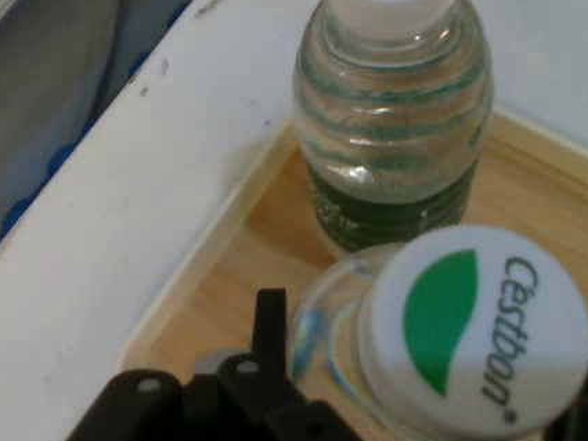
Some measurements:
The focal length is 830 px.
Between the cap at pixel x=473, y=332 and the point at x=497, y=176, the one that comes first in depth is the cap at pixel x=473, y=332.
Depth-wise, of the point at x=419, y=20 and the point at x=587, y=173, the nearer is the point at x=419, y=20.
The distance from the camera to the point at x=184, y=375 is 14.1 inches.
